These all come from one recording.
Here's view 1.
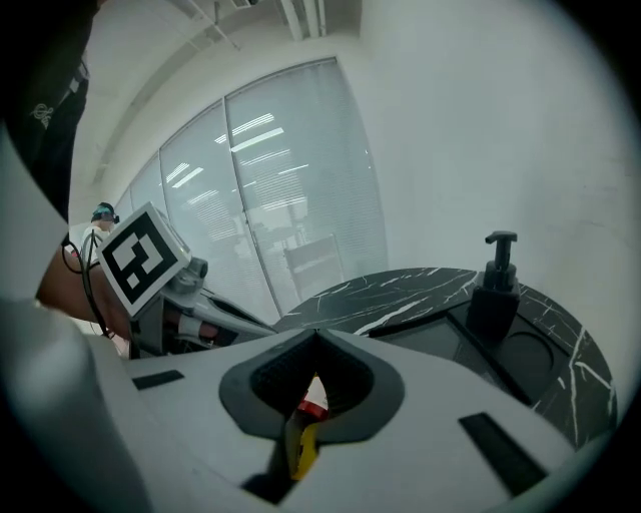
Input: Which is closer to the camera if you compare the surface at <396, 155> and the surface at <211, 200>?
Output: The surface at <396, 155> is in front.
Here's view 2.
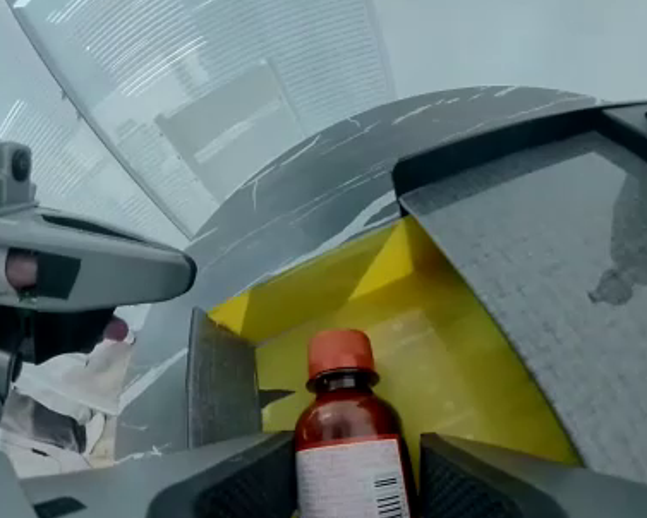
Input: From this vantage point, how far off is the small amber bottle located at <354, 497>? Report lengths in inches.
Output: The depth is 2 in.
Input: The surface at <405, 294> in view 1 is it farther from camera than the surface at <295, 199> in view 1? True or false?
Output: False
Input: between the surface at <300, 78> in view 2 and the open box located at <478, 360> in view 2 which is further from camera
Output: The surface at <300, 78> in view 2 is the more distant one.
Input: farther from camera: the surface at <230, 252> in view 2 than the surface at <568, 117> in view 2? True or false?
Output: True
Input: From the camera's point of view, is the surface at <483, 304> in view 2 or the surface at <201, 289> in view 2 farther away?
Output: The surface at <201, 289> in view 2, it's more distant.
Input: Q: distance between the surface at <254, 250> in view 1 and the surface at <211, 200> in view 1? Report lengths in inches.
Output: Best guess: 26 in.
